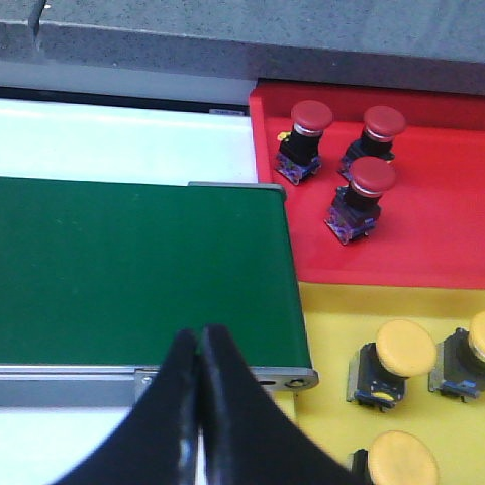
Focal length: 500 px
Would tapping the red tray at (449,231) from the right move it closer to the middle of the image? Return JSON. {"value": "yes"}
Right or left: which direction should I push the yellow button at (406,349) to widen its gap from the photo's centre line? Return JSON. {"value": "right"}
If the gripper's shell got scuffed by the yellow button at (406,349), which side, left or right in the camera's view, would the scuff most likely be on? Return JSON. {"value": "right"}
